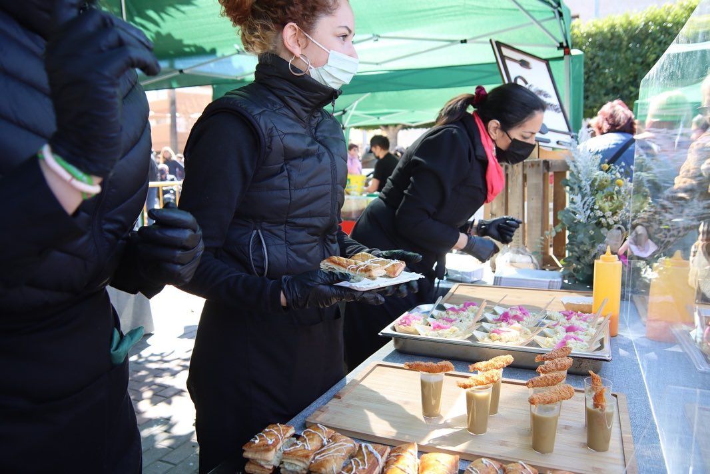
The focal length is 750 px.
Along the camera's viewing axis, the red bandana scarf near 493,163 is 209 centimeters out.
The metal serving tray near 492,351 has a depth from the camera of 157 centimeters.
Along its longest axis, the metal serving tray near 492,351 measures 49 centimeters.
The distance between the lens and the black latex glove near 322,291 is 130 centimeters.
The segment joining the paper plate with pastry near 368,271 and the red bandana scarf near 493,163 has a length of 78 centimeters.
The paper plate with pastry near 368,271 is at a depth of 145 centimeters.
